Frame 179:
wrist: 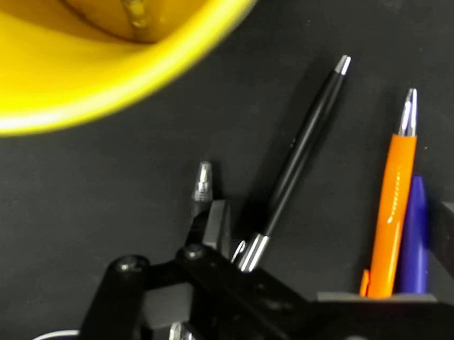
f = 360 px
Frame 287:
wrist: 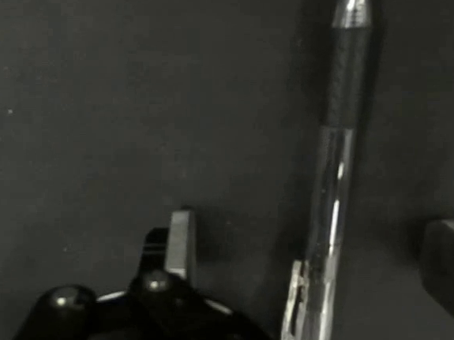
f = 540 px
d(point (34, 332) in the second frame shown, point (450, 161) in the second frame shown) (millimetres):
113
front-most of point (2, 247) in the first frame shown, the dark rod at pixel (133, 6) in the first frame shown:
dark rod at pixel (133, 6) in the first frame shown
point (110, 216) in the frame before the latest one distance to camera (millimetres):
163
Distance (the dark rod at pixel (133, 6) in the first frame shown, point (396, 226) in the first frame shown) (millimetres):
126
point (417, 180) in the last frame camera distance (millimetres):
152
